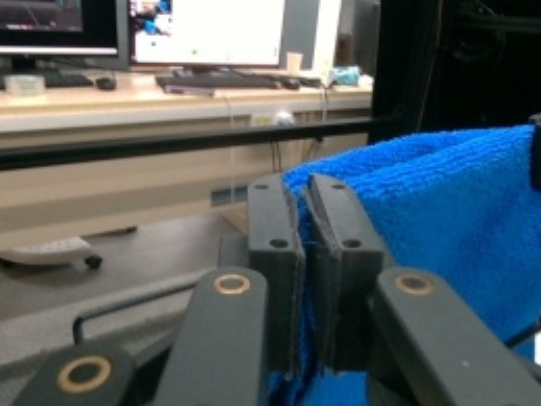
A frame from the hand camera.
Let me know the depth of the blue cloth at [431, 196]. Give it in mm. 148 millimetres.
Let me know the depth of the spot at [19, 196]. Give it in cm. 122.3 centimetres.
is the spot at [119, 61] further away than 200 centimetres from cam No.
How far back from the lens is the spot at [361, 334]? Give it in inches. 3.2 inches.
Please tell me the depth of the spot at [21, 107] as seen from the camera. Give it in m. 1.126 metres.
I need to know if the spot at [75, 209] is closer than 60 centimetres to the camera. No.
